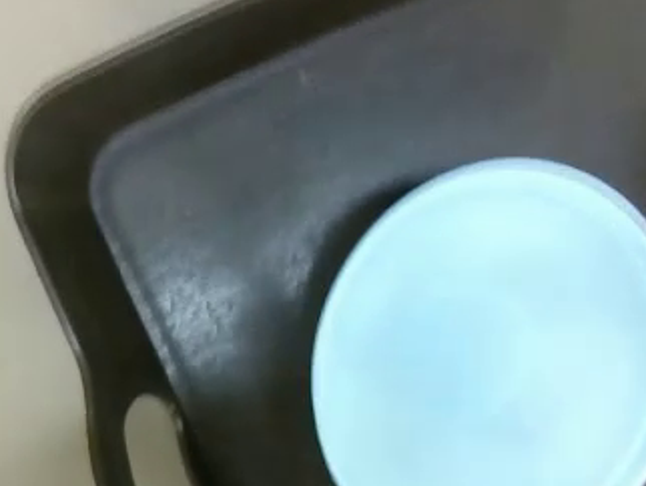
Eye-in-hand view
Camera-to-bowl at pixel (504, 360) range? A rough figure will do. It's about 217 mm away.
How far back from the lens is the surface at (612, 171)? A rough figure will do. The camera is 268 mm from the surface at (612, 171).
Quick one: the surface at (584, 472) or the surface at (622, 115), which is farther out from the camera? It's the surface at (622, 115).
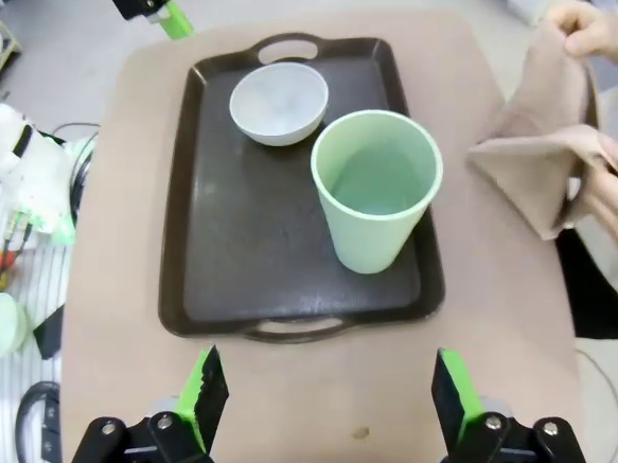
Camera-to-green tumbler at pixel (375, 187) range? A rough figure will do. It's about 350 mm away.
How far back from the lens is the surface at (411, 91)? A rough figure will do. The camera is 468 mm from the surface at (411, 91).
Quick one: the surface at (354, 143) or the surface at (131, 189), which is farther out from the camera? It's the surface at (131, 189).
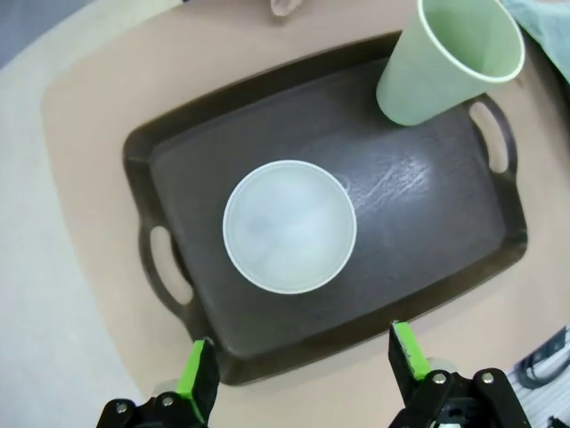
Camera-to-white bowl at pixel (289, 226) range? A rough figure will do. It's about 309 mm away.
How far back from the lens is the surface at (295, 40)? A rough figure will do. The camera is 321 mm from the surface at (295, 40).
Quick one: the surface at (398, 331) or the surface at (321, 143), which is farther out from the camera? It's the surface at (321, 143).
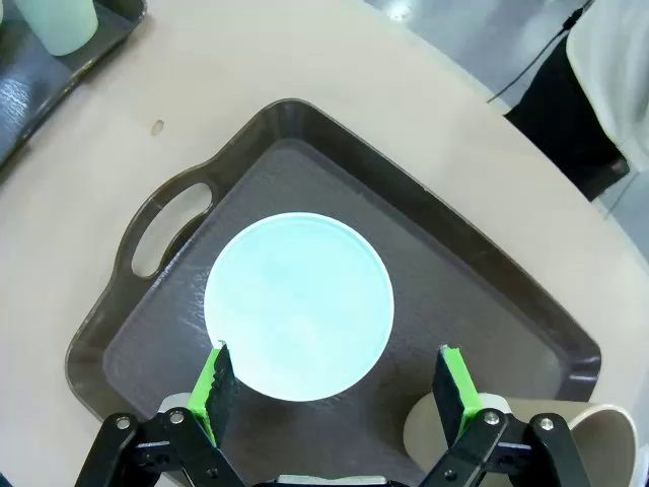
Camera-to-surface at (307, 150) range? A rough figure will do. It's about 287 mm away.
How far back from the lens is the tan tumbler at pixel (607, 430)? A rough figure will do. The camera is 133 mm from the tan tumbler at pixel (607, 430).
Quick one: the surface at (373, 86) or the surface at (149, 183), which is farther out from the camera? It's the surface at (373, 86).
